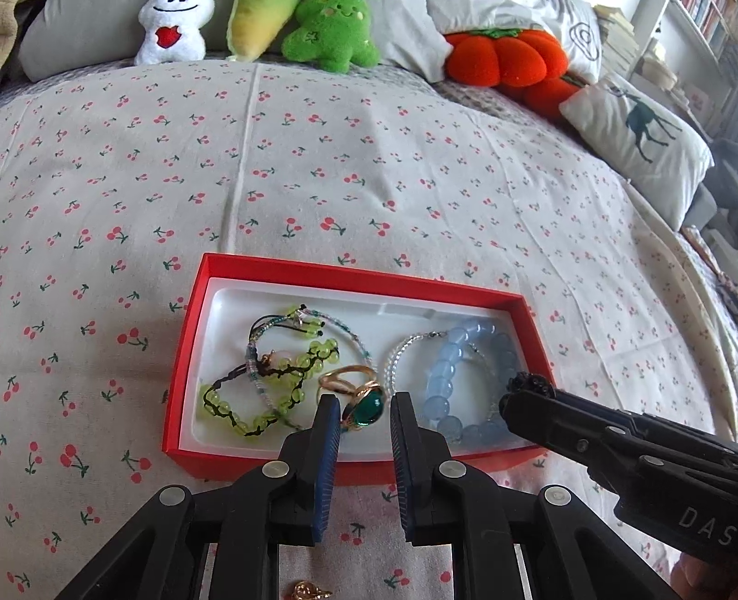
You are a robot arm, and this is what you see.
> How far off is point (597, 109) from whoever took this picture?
21 in
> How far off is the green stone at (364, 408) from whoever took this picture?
5 in
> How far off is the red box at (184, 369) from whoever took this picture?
5 in
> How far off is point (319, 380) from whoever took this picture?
6 in
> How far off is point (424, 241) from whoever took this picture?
10 in
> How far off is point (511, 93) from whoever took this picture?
25 in
